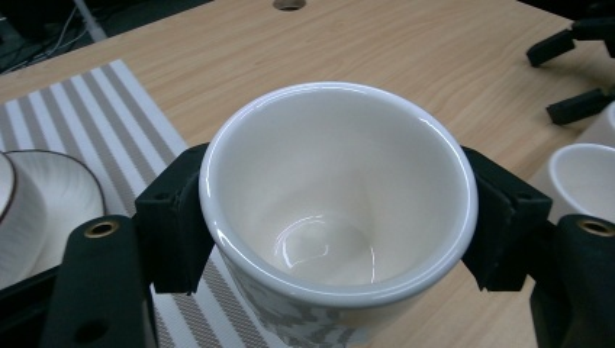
Question: I'd like to know which is nearer the camera: point (562, 50) or point (403, 326).
Answer: Point (403, 326)

Question: between point (187, 274) and point (170, 76) which is further from camera
Answer: Point (170, 76)

Question: i need the depth for point (309, 138)
[centimetres] A rough figure will do.
Answer: 11 cm

Question: What is the depth value of point (347, 306) in centimetres? A rough figure will do.
Answer: 6 cm

Question: the depth at point (437, 302) in centimetres? A rough figure will do.
Answer: 21 cm

Question: What's the distance between point (309, 138) and point (170, 76) in centimetres? A rough figure will do.
Answer: 32 cm

